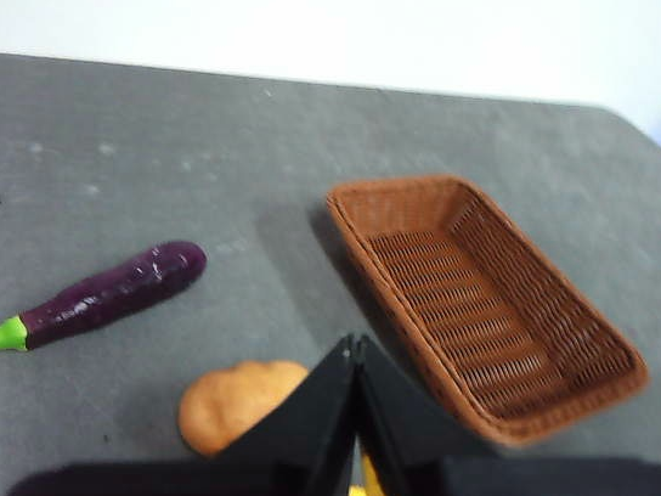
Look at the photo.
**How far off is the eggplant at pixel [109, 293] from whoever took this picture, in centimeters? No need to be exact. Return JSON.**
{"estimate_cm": 42}

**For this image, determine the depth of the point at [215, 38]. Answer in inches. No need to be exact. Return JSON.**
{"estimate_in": 30}

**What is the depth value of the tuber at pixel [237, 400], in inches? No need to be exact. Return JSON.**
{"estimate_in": 14}

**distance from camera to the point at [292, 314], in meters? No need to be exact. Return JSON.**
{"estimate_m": 0.49}

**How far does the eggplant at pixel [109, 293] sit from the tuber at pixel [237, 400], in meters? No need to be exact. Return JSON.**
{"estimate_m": 0.14}

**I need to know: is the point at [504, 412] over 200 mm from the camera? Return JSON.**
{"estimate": true}

